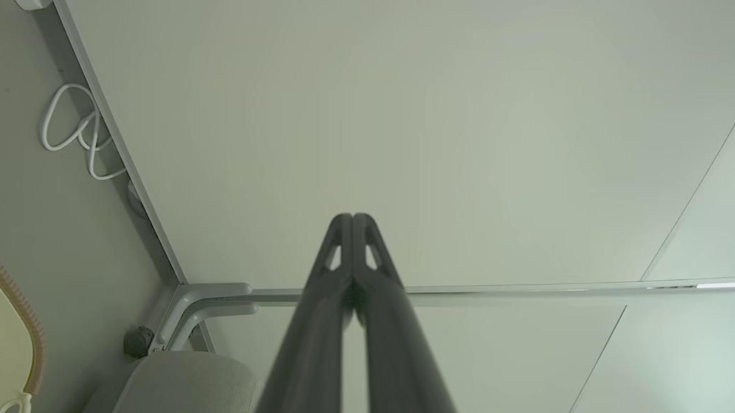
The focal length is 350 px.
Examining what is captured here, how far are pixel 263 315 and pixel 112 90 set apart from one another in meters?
0.655

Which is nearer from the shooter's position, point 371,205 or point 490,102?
point 490,102

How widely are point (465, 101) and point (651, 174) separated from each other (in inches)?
17.14

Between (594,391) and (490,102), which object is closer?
(490,102)

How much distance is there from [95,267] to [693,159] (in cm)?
121.7

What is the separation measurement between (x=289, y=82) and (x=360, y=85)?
123 mm

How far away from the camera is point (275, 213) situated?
758 millimetres

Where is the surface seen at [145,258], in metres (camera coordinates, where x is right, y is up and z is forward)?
(-0.542, -0.126, 0.833)

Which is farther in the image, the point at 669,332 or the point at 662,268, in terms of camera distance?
the point at 669,332

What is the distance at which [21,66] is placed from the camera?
51.4cm

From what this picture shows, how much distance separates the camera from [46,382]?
0.550 m

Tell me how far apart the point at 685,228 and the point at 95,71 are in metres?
1.246

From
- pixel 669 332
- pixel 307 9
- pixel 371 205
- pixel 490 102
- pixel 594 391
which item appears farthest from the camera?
pixel 594 391

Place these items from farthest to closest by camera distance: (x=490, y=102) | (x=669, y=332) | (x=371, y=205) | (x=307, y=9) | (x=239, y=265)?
(x=669, y=332)
(x=239, y=265)
(x=371, y=205)
(x=490, y=102)
(x=307, y=9)

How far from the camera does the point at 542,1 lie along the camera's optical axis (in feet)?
1.721

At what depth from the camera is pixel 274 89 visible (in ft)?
1.967

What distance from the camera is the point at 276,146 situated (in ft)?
2.173

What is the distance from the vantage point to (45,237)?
56.1cm

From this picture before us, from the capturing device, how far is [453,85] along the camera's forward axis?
0.600 metres

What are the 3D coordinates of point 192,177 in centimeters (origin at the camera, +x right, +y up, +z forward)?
(-35.5, 5.9, 70.0)

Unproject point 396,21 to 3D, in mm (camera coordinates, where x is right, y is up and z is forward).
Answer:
(45, 292, 540)

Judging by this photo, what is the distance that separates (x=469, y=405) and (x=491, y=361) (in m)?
0.257

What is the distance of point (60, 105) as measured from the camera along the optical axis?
591 millimetres
